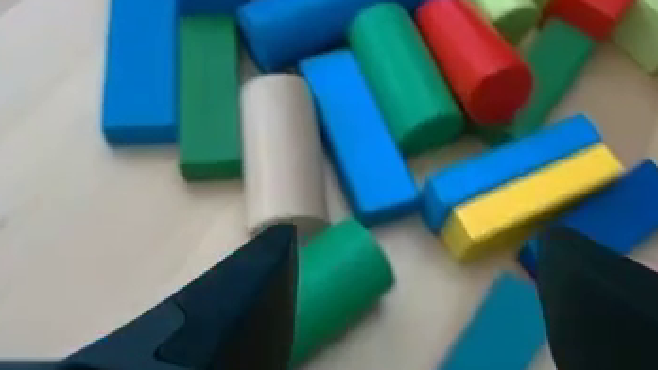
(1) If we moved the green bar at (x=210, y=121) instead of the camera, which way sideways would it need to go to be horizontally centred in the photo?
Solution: right
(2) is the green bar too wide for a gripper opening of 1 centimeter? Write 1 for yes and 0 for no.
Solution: 1
